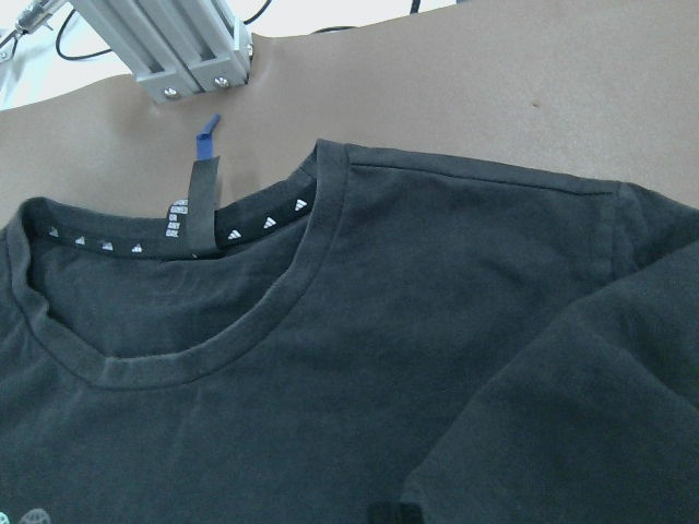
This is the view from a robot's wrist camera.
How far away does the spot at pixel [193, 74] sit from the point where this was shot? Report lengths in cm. 29.0 cm from the camera.
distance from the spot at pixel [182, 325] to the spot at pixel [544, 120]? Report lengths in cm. About 20.9 cm.
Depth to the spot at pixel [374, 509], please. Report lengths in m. Its depth is about 0.207 m.
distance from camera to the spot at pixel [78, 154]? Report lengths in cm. Depth: 31.8 cm.
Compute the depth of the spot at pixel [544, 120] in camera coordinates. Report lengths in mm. Maybe 255 mm.
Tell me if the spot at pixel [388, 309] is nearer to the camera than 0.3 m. yes
